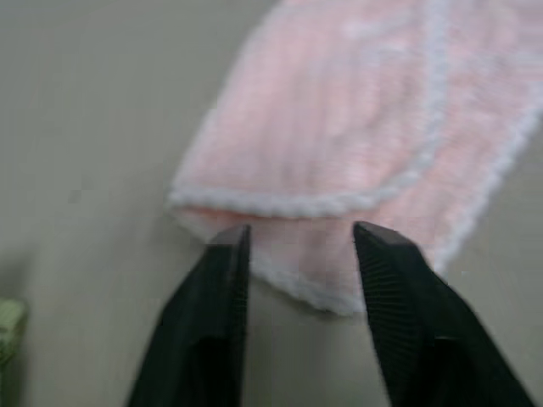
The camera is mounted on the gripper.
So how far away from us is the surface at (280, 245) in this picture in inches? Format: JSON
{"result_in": 5.4}

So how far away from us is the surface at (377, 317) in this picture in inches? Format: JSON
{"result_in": 3.3}

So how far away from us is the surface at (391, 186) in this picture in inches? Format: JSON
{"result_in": 5.3}

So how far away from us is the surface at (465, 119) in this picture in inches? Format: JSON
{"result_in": 5.6}

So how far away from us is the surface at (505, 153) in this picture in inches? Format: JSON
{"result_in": 5.2}

